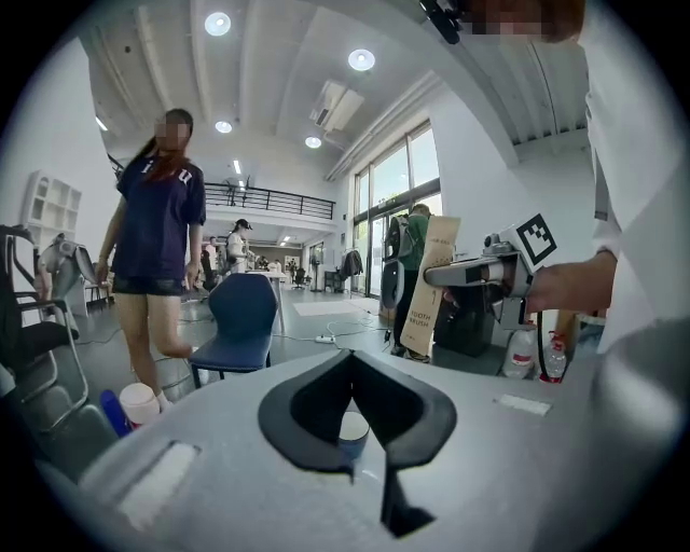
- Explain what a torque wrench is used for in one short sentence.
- It is used to tighten bolts or nuts to a specific torque.
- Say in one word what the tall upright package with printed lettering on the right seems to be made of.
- Cardboard
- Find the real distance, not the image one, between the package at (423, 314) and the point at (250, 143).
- 22.9 ft
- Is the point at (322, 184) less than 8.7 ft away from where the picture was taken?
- no
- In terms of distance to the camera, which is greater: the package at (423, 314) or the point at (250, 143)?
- the point at (250, 143)
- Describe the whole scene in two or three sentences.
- A wide fisheye view shows a bright, high-ceilinged indoor space with white walls, large windows and a railed upper level. Several people are standing around, including a woman in a dark shirt and shorts on the left, near a blue chair. Dark gripper jaws are in the foreground, and on the right another gripper device with a black-and-white square marker holds a tall brown package.
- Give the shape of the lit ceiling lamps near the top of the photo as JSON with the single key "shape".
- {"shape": "round"}
